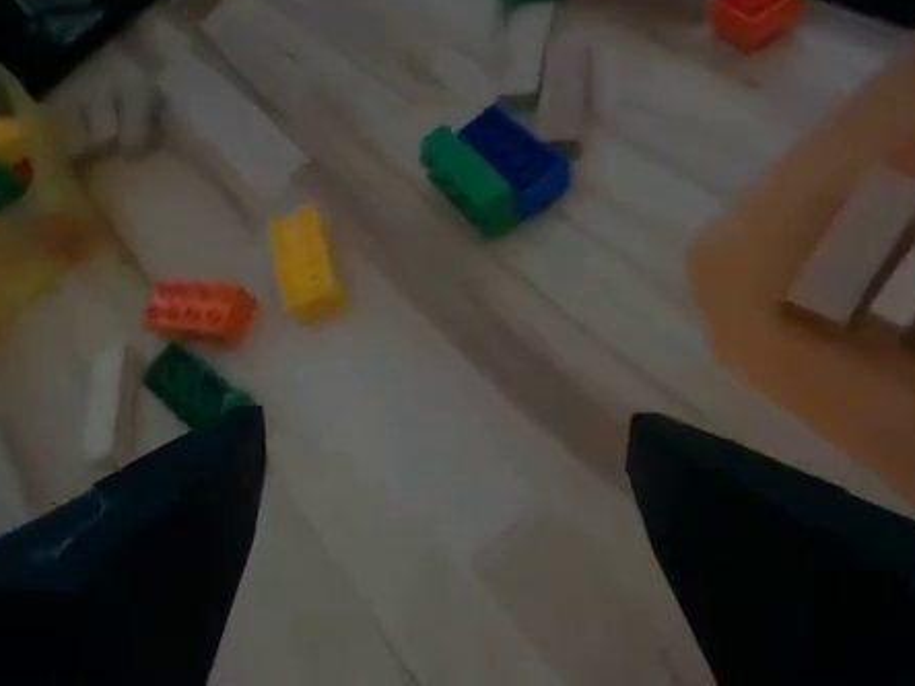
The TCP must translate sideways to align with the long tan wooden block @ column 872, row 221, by 193 millimetres right.
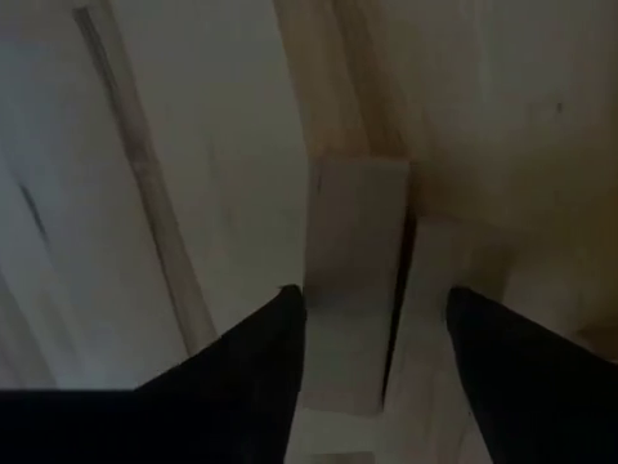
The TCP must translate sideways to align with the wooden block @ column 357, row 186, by 8 millimetres left.
